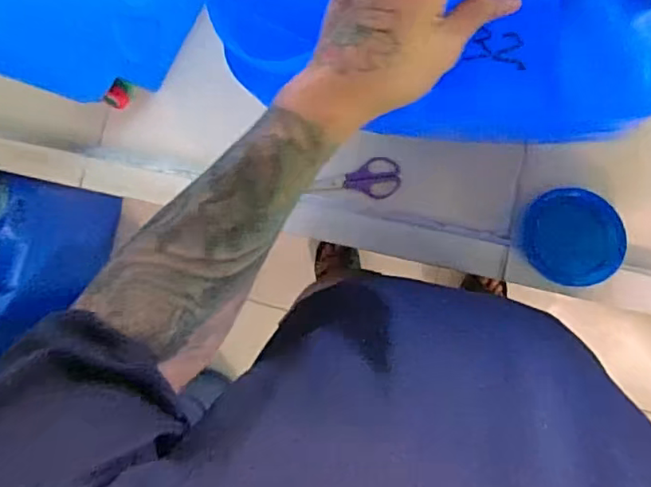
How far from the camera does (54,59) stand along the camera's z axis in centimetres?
62.6

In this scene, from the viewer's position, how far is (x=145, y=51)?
0.727m

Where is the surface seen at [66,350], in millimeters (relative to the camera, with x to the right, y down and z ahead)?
(-126, 49, 307)

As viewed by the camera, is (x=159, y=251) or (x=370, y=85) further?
(x=159, y=251)

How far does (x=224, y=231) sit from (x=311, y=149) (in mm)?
69

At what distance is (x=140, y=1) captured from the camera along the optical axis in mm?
658

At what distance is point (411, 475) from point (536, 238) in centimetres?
52.9

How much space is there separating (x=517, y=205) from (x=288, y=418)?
52.8cm

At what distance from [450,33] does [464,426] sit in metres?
0.216

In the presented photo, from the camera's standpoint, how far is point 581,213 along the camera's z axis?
695mm

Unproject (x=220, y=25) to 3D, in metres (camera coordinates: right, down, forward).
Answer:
(-0.149, -0.318, 0.796)

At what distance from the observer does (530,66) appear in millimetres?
356

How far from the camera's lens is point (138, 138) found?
2.795ft

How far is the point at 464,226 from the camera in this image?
2.437 feet

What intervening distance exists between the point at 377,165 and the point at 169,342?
1.589ft

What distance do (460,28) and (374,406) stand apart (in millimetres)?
216

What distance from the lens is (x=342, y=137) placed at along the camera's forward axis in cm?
32.0

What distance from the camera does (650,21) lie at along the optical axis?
29.3cm

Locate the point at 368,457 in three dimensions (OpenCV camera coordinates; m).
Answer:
(0.020, 0.088, 0.258)
